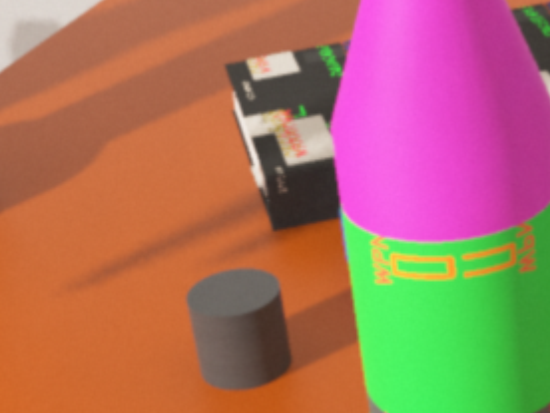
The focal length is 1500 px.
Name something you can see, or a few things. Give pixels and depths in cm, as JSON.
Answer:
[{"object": "cylinder", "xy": [240, 328], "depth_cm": 54.2}, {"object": "bottle", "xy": [451, 218], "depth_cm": 38.9}]

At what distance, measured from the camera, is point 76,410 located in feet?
1.832

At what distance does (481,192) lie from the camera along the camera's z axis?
0.386 metres

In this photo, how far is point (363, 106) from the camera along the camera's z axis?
39.0cm

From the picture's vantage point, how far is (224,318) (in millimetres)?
540

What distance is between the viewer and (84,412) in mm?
556

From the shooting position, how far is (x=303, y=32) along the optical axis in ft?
2.912

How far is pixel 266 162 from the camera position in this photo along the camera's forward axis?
667mm

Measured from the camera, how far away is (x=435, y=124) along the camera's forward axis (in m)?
0.381
